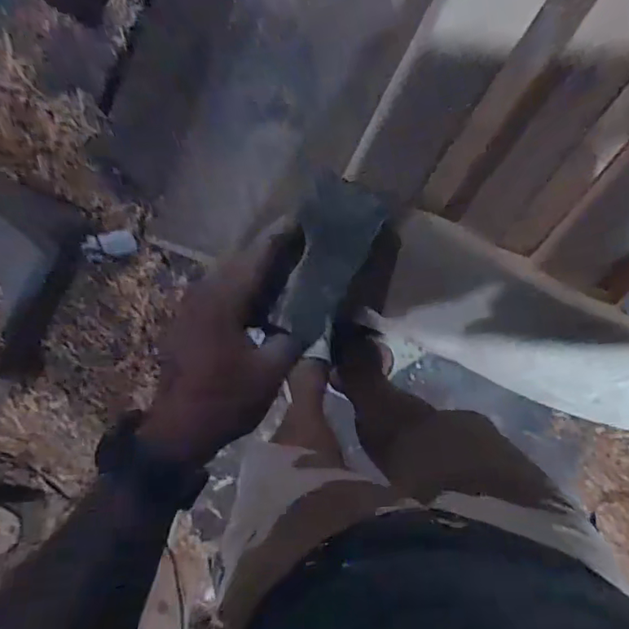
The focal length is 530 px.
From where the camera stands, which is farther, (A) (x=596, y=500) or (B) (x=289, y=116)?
(A) (x=596, y=500)

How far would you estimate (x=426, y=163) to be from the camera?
13.55 inches

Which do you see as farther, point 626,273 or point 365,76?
point 365,76

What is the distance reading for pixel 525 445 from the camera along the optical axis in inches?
56.15

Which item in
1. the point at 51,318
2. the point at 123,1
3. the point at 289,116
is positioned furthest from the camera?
the point at 51,318

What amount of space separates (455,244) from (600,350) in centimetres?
13.3

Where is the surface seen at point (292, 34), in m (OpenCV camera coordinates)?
(-0.017, -0.219, 0.404)

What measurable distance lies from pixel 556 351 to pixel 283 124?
273mm

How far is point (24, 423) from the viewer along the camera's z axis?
129.1 cm

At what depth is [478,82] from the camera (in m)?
0.310

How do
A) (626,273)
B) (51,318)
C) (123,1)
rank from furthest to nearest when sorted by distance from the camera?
(51,318), (123,1), (626,273)

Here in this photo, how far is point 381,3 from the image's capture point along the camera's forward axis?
1.332 ft

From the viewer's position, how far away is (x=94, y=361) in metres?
1.325

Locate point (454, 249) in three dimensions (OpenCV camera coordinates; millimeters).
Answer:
(99, -46, 371)

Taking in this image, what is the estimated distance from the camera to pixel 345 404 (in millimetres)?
1003

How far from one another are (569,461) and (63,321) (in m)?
1.335

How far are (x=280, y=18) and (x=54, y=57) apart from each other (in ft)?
3.128

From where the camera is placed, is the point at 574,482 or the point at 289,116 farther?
the point at 574,482

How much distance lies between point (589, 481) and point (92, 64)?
5.311 ft

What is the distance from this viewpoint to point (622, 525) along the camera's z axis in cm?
149.4

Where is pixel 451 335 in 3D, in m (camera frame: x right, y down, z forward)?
(0.105, 0.015, 0.404)

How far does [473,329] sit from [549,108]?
0.159 m

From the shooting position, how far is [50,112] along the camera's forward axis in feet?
3.722
